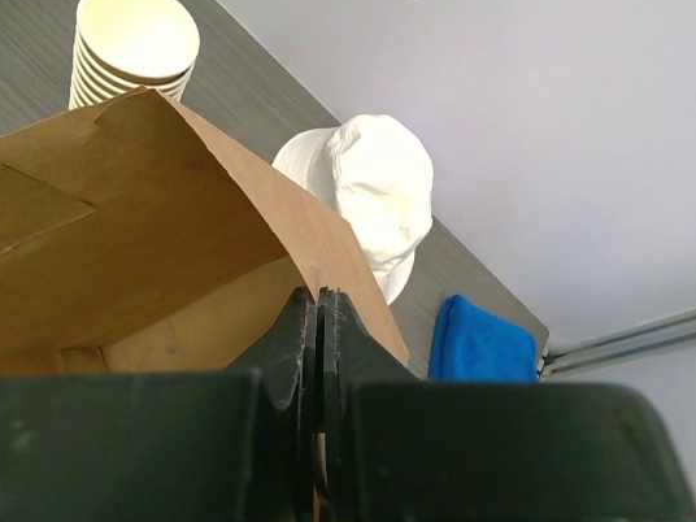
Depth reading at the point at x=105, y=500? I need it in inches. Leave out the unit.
1.2
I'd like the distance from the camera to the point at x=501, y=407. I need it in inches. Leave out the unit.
1.3
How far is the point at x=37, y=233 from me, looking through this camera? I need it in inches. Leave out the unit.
7.3
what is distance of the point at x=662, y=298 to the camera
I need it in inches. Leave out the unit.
25.6
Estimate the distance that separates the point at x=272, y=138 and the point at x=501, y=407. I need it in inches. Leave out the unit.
26.0
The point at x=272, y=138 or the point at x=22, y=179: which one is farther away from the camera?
point at x=272, y=138
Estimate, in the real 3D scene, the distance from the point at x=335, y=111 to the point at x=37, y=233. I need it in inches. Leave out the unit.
23.1
